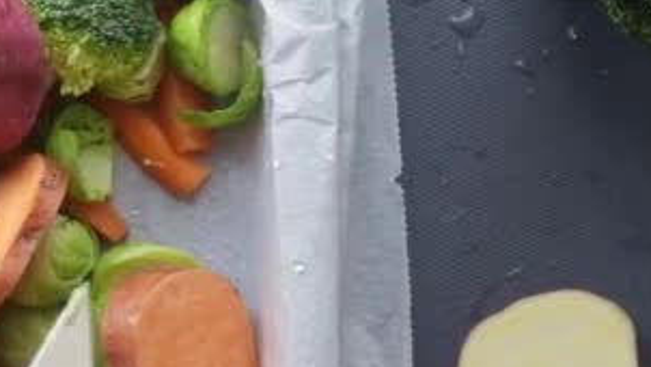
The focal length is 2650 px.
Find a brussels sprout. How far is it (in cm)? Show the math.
Position in the image: (82, 152)
Opposite edges: (72, 102), (95, 201)
Size in the image = sqrt((95 - 72)^2 + (201 - 102)^2) = 102 px
Actual size: about 2.9 cm
Depth = focal length * actual size / size in the image = 2650 * 2.9 / 102 = 75.3 cm
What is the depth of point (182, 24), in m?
0.742
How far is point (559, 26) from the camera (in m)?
0.797
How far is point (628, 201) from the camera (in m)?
0.791
